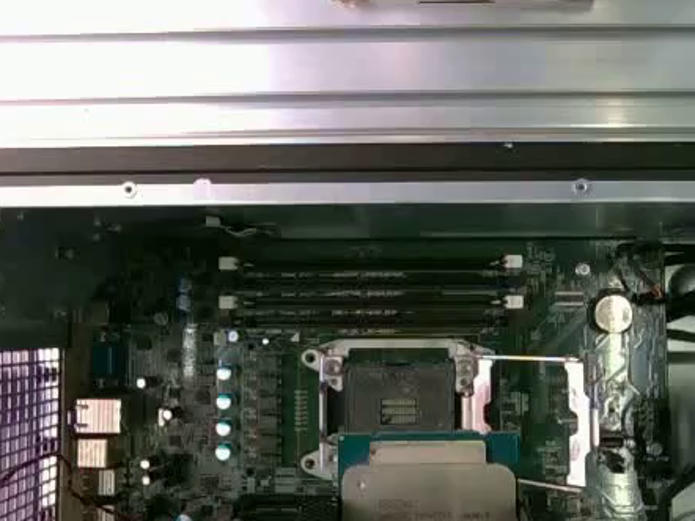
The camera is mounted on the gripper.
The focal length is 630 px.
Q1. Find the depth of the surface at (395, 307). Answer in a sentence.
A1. The estimated depth of the surface at (395, 307) from the camera is 332mm.

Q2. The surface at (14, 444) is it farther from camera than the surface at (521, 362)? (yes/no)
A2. No

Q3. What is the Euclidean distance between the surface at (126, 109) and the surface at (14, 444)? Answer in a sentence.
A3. The distance of the surface at (126, 109) from the surface at (14, 444) is about 198mm.

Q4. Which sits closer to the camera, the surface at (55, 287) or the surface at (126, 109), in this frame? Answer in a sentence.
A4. Of the surface at (126, 109) and the surface at (55, 287), the one nearer the lens is the surface at (55, 287).

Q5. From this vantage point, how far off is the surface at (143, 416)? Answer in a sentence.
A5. Along the camera's viewing axis, the surface at (143, 416) is 340mm out.

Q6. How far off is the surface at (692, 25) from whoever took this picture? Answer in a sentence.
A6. The z-distance from the camera to the surface at (692, 25) is 353mm.

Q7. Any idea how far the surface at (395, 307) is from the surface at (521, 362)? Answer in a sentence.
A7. The surface at (521, 362) lies at a distance from the surface at (395, 307) of about 73mm.

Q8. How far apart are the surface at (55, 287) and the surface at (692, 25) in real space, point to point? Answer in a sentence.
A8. The surface at (55, 287) and the surface at (692, 25) are 366mm apart.

